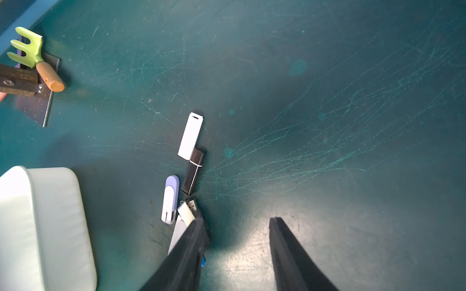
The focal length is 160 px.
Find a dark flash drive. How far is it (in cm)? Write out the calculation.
Position in the image: (196, 161)
Edge pixels: (185, 193), (200, 150)
Size in pixels = √((200 − 185)² + (193 − 150)²) = 46 px
True size ≈ 5.7 cm
Depth = focal length × true size ÷ size in pixels = 160 × 5.7 ÷ 46 = 19.8 cm
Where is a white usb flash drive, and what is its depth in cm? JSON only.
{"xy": [195, 119], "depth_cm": 21.6}
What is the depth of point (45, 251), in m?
0.230
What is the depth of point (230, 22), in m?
0.209
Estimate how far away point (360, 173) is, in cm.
15.4
